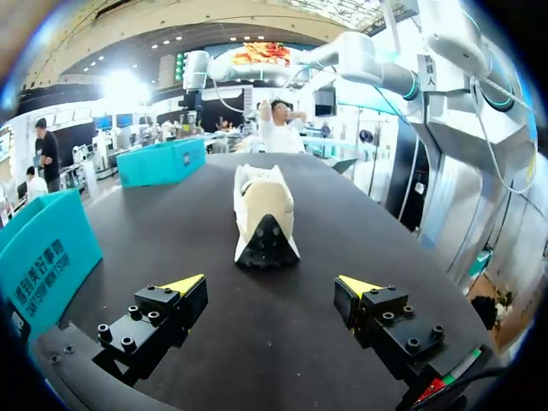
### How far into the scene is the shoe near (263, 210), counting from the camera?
~8.3 inches

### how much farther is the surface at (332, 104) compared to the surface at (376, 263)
~173.9 inches

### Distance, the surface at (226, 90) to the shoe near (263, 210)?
~277.8 inches

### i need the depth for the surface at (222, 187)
~21.9 inches

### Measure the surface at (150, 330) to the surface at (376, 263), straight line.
~11.9 inches

